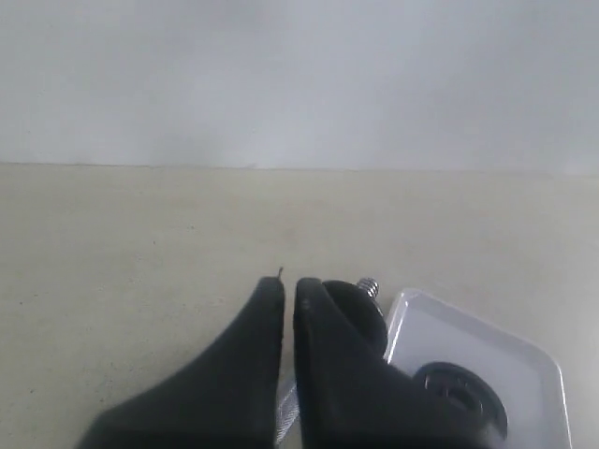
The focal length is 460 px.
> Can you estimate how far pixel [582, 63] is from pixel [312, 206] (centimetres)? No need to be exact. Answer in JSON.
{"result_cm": 52}
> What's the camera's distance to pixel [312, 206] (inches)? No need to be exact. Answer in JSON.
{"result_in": 27}
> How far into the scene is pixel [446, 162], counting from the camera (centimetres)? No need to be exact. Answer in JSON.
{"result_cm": 85}
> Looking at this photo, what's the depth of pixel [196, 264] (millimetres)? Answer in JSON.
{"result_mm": 519}
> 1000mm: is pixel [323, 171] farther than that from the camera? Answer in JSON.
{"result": false}
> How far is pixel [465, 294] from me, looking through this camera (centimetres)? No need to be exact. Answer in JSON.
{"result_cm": 60}
